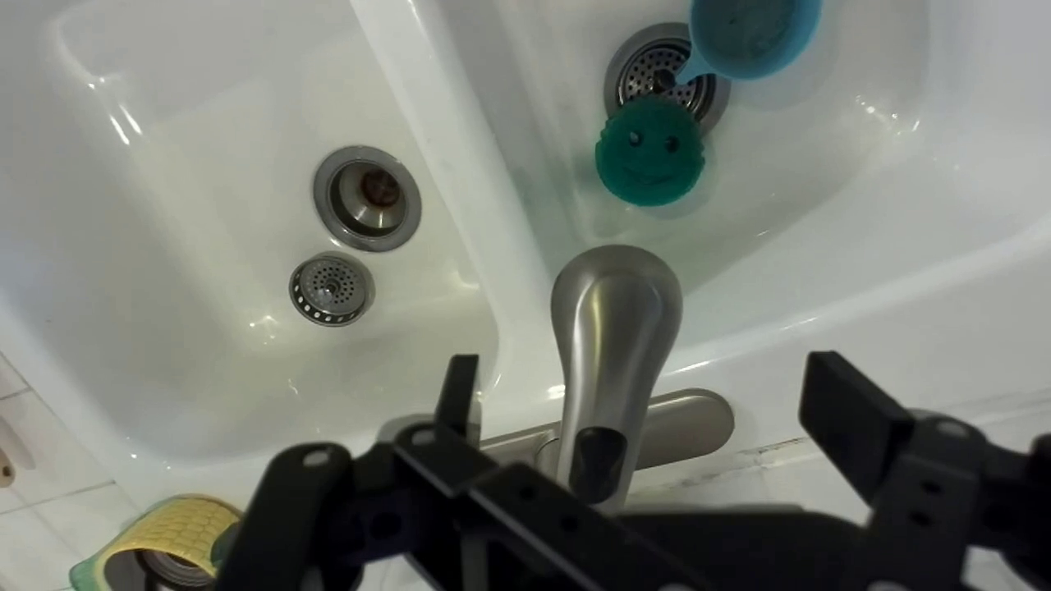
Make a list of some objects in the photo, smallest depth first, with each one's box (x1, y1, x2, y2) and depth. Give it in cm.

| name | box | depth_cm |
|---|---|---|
| metal faucet | [551, 245, 682, 511] | 22.6 |
| blue measuring cup | [676, 0, 821, 85] | 50.9 |
| metal sink strainer | [604, 23, 730, 133] | 54.5 |
| green smiley sponge | [595, 95, 704, 207] | 54.8 |
| white double sink | [0, 0, 1051, 505] | 63.1 |
| metal sink strainer | [289, 254, 373, 327] | 65.6 |

